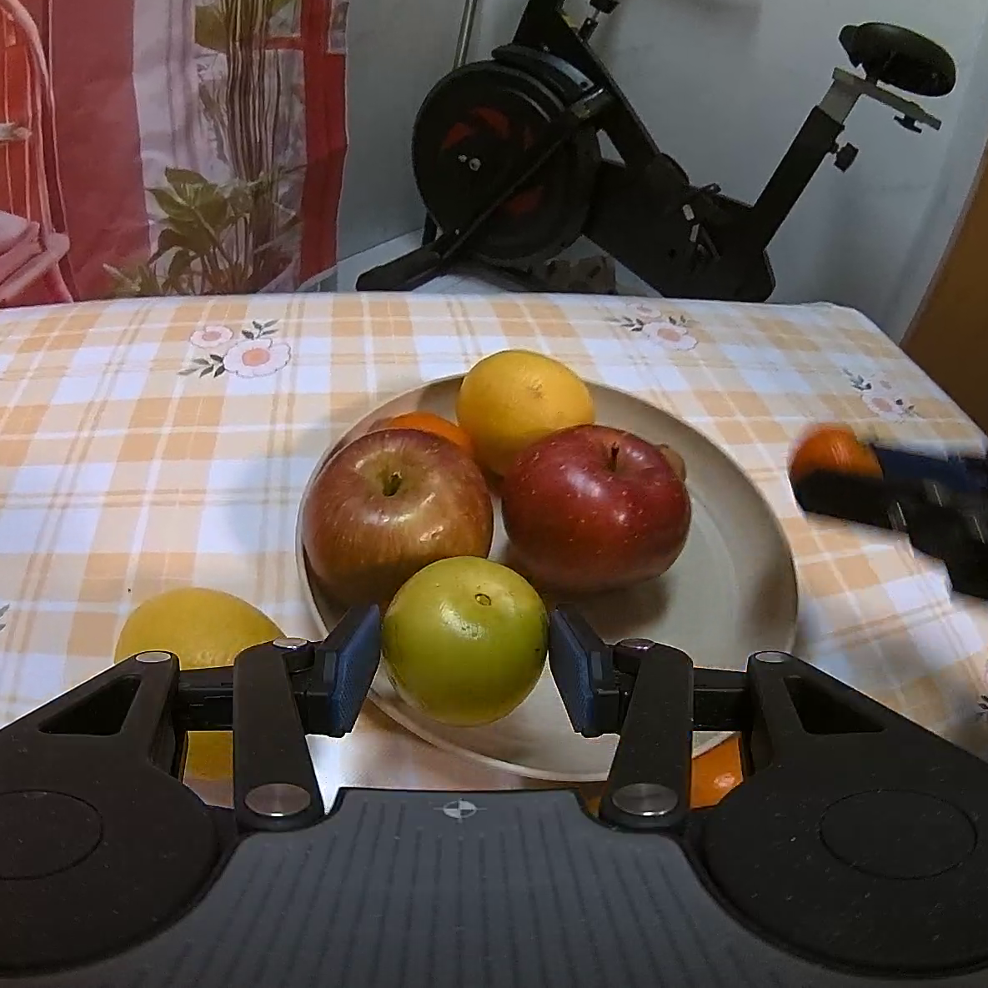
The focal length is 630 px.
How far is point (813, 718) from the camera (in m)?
0.077
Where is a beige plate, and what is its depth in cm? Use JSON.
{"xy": [725, 602], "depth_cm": 23.9}
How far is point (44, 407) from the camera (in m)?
0.289
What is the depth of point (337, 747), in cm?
18.9
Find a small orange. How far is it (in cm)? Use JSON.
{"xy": [828, 448], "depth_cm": 16.7}
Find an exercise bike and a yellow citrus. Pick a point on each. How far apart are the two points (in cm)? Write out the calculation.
Exercise bike: pixel (513, 177), depth ≈ 120.3 cm
Yellow citrus: pixel (517, 398), depth ≈ 24.4 cm
Difference in the image plane ≈ 58.9 cm
Depth difference = 120.3 - 24.4 = 95.9 cm
Distance = sqrt(difference in the image plane^2 + depth difference^2) = sqrt(58.9^2 + 95.9^2) = 112.5 cm
